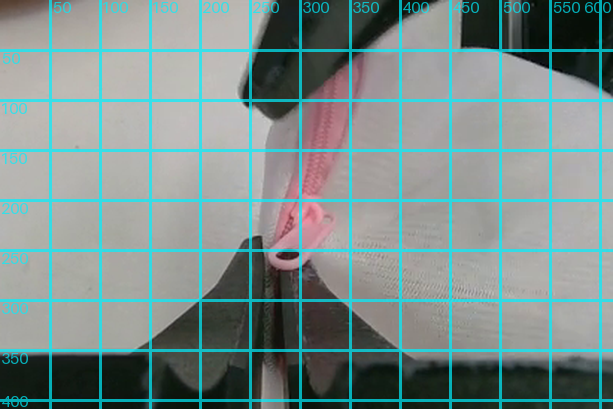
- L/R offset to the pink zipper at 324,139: Right by 1.4 cm
